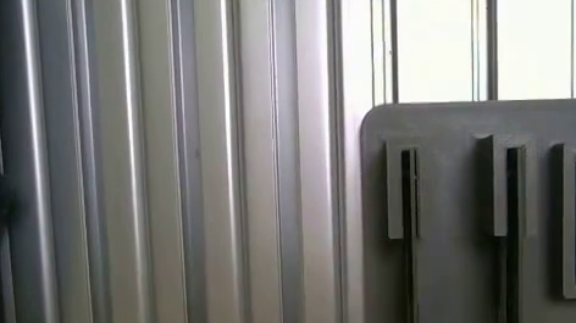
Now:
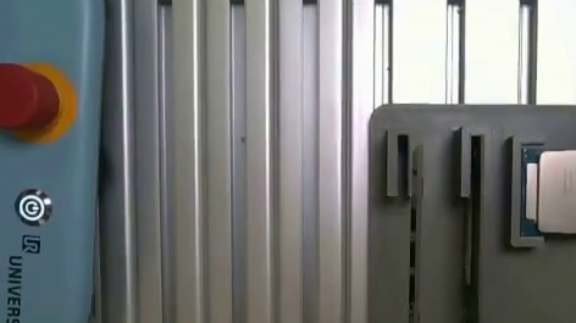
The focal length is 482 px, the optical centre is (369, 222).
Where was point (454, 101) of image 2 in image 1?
[481, 95]
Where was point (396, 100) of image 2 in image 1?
[401, 95]
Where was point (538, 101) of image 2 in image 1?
out of view
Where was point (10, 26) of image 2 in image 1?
out of view
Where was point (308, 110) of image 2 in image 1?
[282, 110]
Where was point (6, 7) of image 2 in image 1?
out of view
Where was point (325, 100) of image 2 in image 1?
[304, 97]
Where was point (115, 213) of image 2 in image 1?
[31, 255]
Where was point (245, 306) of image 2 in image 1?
out of view
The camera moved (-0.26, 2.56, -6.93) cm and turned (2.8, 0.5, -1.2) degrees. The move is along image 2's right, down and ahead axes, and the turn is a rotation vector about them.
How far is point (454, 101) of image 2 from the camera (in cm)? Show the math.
In image 1: (481, 95)
Lens distortion: small
With the camera's turn undone = (481, 95) rotated by (-2.8, -0.5, 1.2) degrees = (478, 122)
Parallax in x = 478 - 454 = 24 px
Pixels from centre = 478 - 369 = 109 px
Depth = (focal length * move right - pixels from centre * move ahead) / parallax = (482 * (-0.26) - 109 * (-6.93)) / 24 = (-125.32 - (-755.37)) / 24 = 630.05 / 24 = 26.3 cm
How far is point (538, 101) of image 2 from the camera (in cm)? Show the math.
In image 1: out of view, so can't triangulate
Depth ~ 26.2 cm
